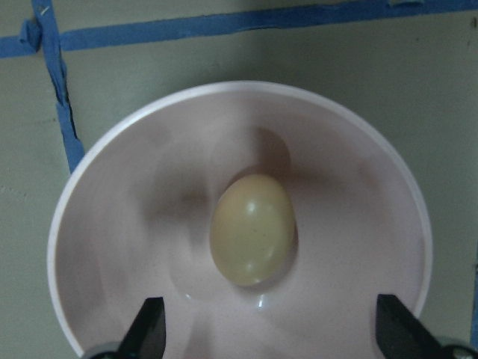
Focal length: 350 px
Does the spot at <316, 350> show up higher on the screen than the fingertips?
no

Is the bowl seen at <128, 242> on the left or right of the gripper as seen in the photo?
left

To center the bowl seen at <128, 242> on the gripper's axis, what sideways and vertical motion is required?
left: 6.8 cm, up: 2.6 cm

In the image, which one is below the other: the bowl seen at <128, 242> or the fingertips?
the fingertips

